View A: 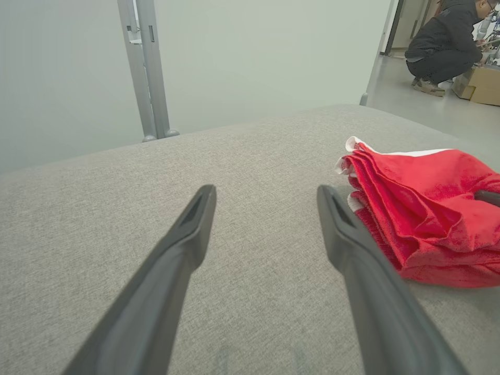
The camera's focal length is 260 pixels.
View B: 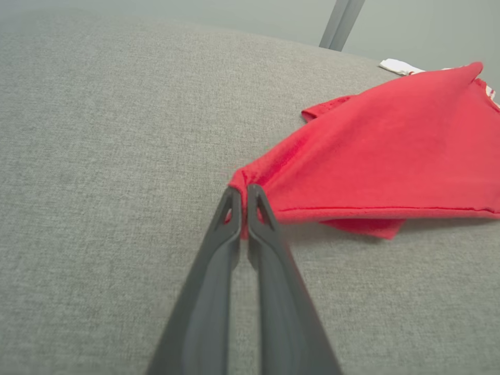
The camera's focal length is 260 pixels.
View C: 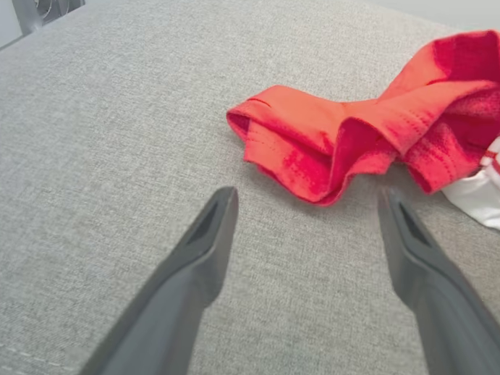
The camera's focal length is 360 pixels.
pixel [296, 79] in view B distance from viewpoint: 27.5 centimeters
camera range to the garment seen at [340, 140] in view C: 15.8 centimeters
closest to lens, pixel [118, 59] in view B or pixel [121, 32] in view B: Pixel [118, 59] in view B
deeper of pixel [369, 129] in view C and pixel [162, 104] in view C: Pixel [162, 104] in view C
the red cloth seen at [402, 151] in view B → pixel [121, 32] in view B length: 31.4 centimeters
